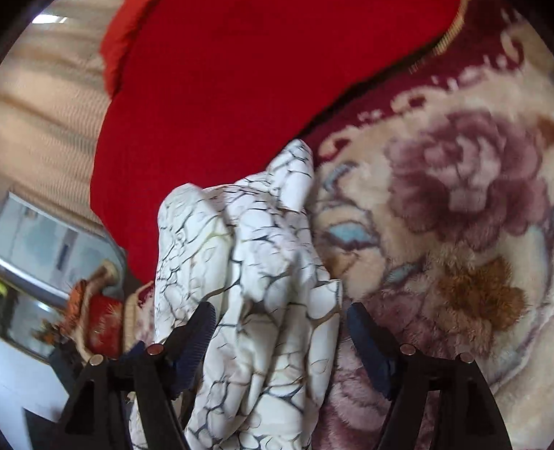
**How far does point (426, 254) lie from the point of view of this shot?**
~106 mm

**Out of point (332, 379) and point (146, 261), which is closer in?**
point (332, 379)

**Looking at this photo, what's the depth of point (137, 112)?**
~452 mm

**What's the z-distance of point (132, 192) from the camera?**
~612 mm

**Between point (455, 159) and point (209, 172), which is nearer the lens?**
point (455, 159)

**Tell me the distance between point (332, 379) and point (137, 112).**
~666 mm

